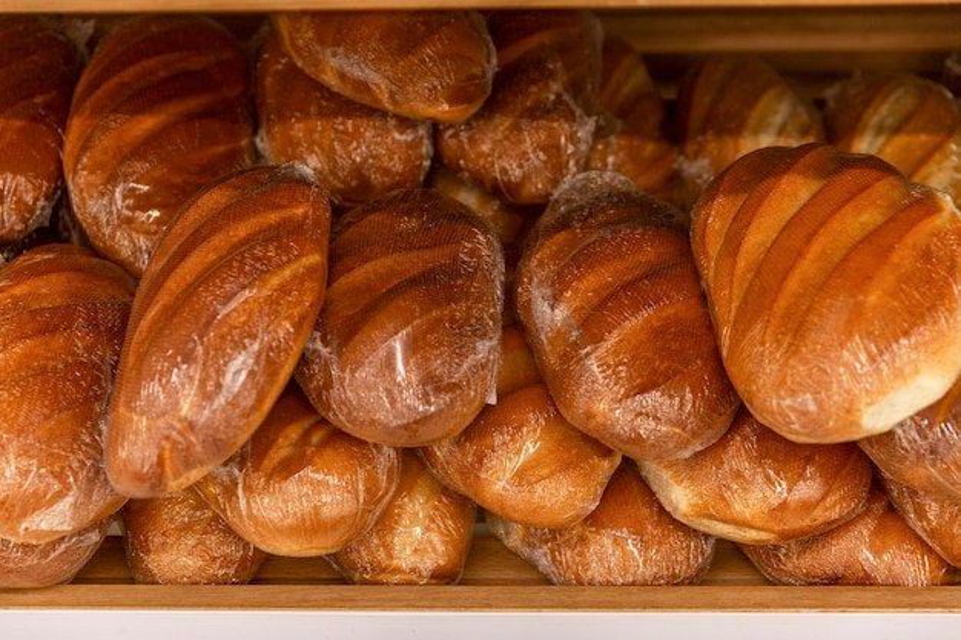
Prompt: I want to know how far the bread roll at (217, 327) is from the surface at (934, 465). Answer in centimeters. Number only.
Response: 45.1

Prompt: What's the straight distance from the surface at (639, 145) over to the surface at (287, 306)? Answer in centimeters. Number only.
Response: 38.2

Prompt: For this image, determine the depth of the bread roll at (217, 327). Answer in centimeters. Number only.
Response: 90.7

